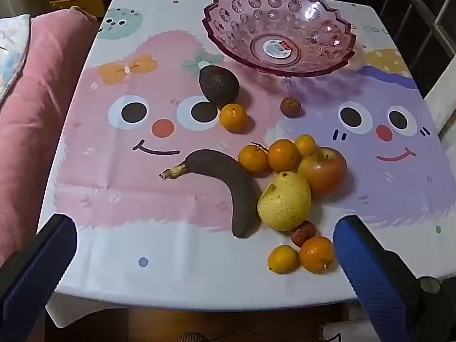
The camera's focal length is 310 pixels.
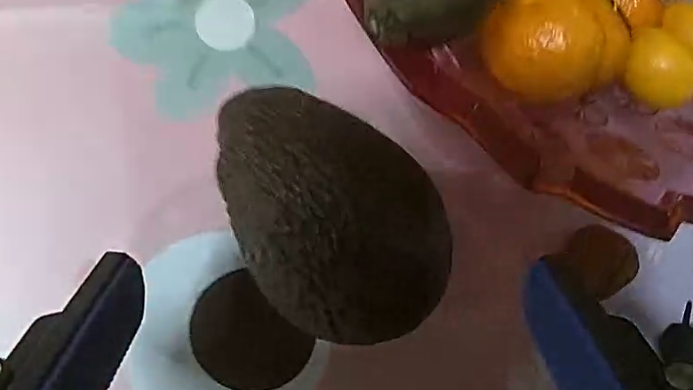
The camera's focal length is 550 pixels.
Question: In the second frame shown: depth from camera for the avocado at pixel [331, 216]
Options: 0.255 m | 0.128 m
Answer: 0.128 m

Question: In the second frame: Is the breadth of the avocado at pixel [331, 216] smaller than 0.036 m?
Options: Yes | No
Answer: No

